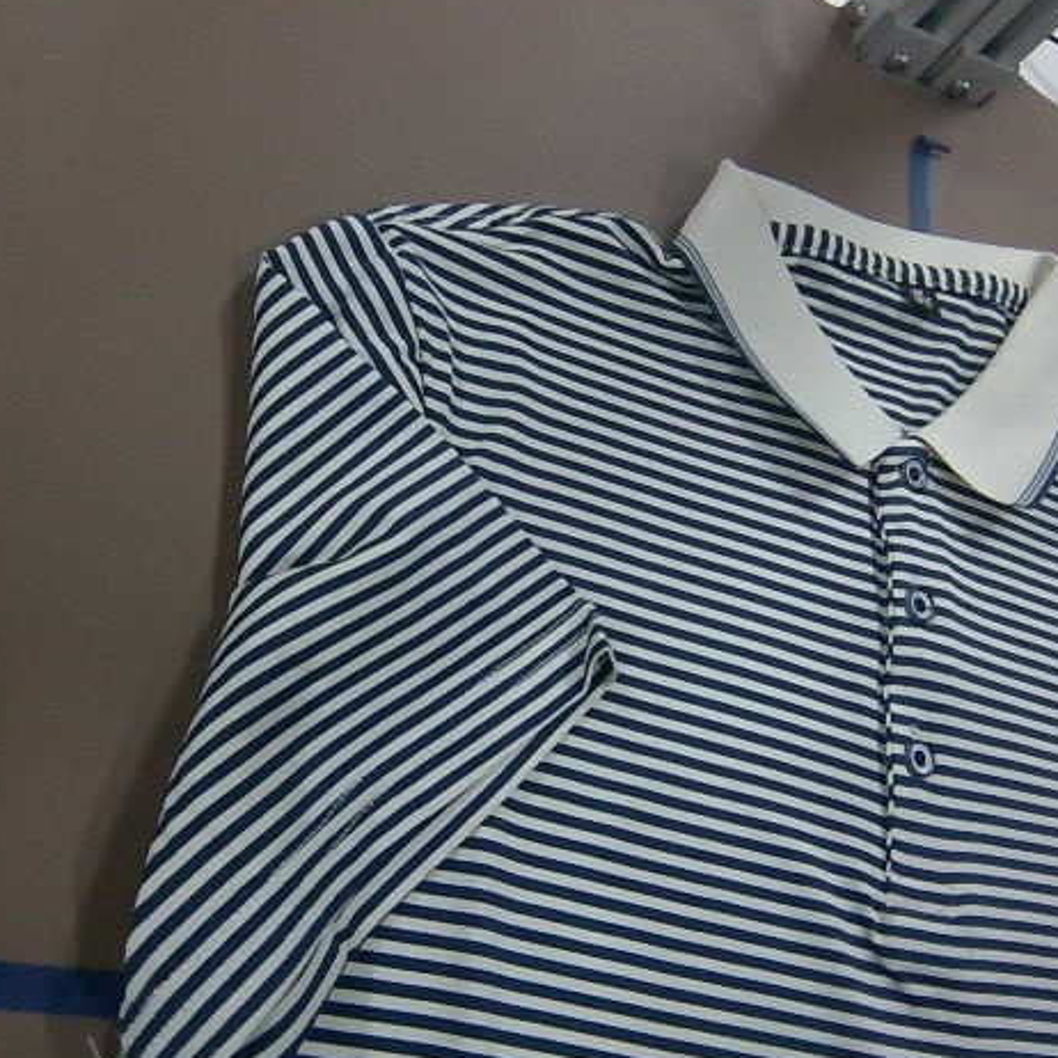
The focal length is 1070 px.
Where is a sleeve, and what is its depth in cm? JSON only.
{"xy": [408, 653], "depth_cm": 28.7}
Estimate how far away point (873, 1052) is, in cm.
30.2
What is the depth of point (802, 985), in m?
0.300
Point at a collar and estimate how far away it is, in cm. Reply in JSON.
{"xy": [1004, 433], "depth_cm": 39.2}
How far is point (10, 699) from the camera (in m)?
0.255
